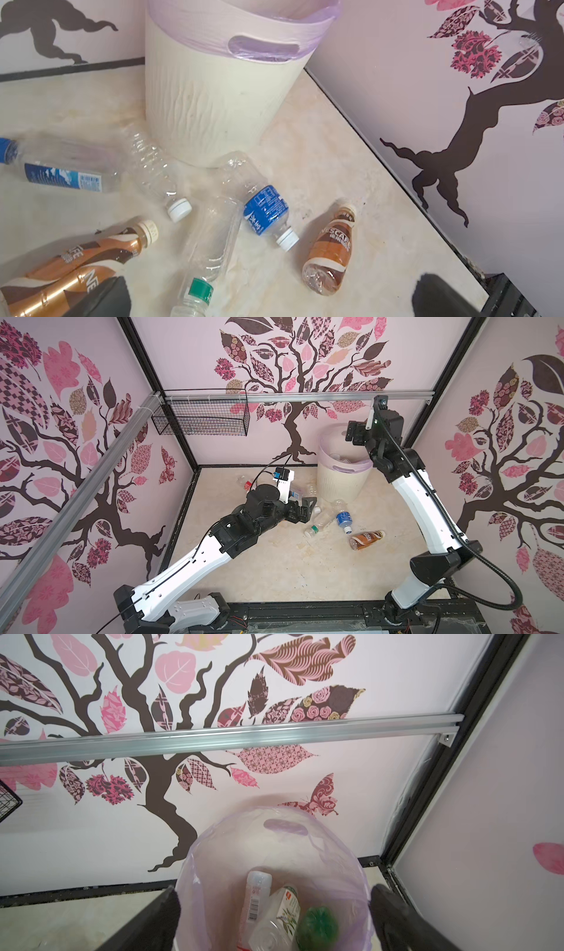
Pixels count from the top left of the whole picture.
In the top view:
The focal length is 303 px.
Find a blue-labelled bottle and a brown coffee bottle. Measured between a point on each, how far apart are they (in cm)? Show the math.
Blue-labelled bottle: pixel (264, 209), depth ≈ 46.1 cm
Brown coffee bottle: pixel (328, 250), depth ≈ 45.6 cm
Offset across the image ≈ 11.1 cm
Depth offset = 46.1 − 45.6 = 0.5 cm
Distance = √(offset across the image² + depth offset²) = √(11.1² + 0.5²) = 11.1 cm
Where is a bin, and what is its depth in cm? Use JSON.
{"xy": [206, 108], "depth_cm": 41.8}
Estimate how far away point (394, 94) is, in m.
0.731
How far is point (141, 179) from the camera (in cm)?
47.8
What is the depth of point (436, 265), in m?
0.585
